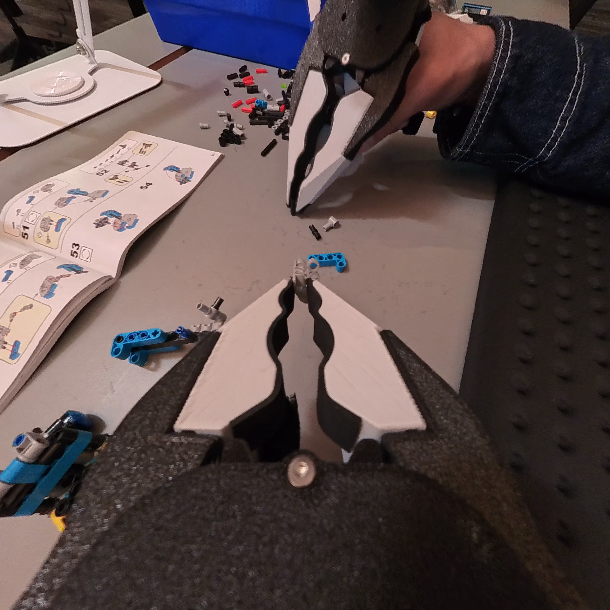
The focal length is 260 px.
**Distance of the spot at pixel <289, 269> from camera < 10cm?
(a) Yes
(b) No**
b

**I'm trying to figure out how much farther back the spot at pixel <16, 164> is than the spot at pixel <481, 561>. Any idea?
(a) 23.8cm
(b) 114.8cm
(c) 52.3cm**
a

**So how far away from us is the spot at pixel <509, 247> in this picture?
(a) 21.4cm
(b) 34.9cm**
a

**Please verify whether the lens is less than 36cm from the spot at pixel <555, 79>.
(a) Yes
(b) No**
a

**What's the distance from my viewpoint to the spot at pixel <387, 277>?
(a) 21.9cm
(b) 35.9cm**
a

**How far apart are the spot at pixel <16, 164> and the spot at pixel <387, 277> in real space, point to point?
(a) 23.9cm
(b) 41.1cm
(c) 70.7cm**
b

